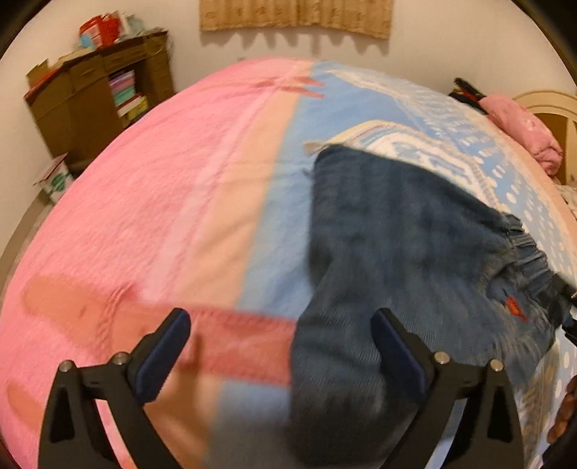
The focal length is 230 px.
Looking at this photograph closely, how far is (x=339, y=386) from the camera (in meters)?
0.09

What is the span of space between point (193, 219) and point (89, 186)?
15.9 centimetres

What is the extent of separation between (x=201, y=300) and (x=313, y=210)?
0.09 meters

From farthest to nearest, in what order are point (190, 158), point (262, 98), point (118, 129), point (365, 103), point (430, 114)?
point (118, 129), point (430, 114), point (365, 103), point (262, 98), point (190, 158)

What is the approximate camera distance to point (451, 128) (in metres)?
0.45

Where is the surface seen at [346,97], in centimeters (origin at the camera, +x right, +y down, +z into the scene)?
(12.7, -29.9, 41.4)

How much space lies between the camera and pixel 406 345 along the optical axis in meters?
0.07

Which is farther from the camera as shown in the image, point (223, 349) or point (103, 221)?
point (103, 221)

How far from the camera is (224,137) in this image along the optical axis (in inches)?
9.33

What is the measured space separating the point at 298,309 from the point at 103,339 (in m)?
0.13

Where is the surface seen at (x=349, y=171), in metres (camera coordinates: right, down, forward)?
(0.044, -0.047, 0.157)

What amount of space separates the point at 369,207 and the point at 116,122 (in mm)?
1673

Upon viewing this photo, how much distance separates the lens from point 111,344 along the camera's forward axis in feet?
0.32

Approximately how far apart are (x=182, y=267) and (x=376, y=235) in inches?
5.02

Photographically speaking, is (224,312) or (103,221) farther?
(103,221)

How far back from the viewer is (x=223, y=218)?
17.1 centimetres

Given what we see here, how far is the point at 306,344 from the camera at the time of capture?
10.0 centimetres

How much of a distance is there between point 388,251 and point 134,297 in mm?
163

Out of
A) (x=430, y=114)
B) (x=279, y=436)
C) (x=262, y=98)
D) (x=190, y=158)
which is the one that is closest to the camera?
(x=279, y=436)

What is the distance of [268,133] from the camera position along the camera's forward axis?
0.26m

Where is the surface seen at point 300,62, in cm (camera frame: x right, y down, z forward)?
(5.1, -65.4, 67.5)

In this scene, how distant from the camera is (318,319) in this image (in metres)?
0.10

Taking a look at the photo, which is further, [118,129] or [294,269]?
[118,129]
